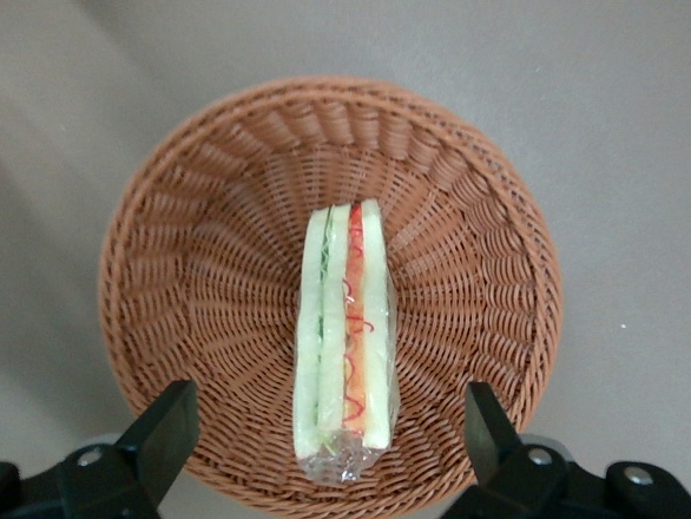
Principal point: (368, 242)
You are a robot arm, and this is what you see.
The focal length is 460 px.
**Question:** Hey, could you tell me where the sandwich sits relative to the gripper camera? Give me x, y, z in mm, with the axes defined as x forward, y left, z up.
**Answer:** 242, 13, -53

